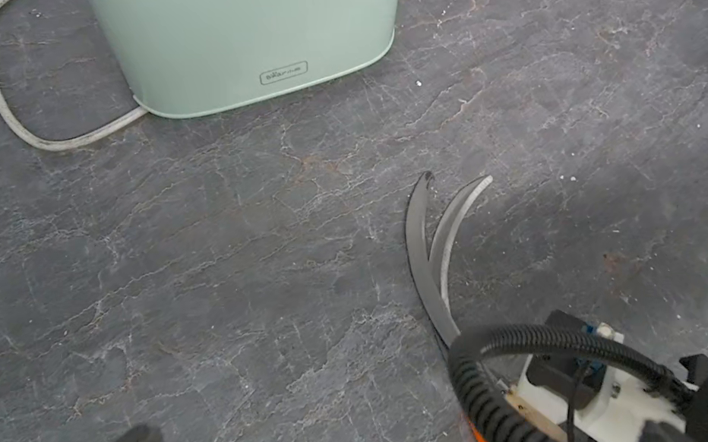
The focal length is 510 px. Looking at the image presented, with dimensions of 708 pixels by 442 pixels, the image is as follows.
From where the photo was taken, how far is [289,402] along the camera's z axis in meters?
0.353

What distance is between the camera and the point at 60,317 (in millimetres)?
368

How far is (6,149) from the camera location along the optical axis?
412mm

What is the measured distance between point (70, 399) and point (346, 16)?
0.984ft

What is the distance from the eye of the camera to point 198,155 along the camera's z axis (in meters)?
0.417

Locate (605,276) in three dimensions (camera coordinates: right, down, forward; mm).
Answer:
(197, 40, 391)

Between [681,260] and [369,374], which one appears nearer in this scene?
[369,374]

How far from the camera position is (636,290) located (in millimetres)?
388

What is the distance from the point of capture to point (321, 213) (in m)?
0.402

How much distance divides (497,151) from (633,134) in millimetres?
133

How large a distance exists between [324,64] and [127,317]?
0.222m

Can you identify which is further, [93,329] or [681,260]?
[681,260]

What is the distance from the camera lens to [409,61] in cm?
46.1

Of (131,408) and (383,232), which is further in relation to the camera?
(383,232)

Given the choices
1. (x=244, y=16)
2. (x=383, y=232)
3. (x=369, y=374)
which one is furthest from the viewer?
(x=383, y=232)

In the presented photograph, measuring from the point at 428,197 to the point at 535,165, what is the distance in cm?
10.2

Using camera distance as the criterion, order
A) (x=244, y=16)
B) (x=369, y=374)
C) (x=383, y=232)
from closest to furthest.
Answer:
(x=244, y=16), (x=369, y=374), (x=383, y=232)

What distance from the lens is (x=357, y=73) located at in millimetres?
453

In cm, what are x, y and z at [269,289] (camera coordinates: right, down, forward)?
(-5.8, 4.3, 38.0)

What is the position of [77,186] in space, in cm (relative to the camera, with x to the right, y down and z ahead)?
(-20.5, -2.7, 40.3)

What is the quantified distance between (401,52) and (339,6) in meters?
0.118

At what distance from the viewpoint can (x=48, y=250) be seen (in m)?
0.385

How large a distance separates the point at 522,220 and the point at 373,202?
12.1cm
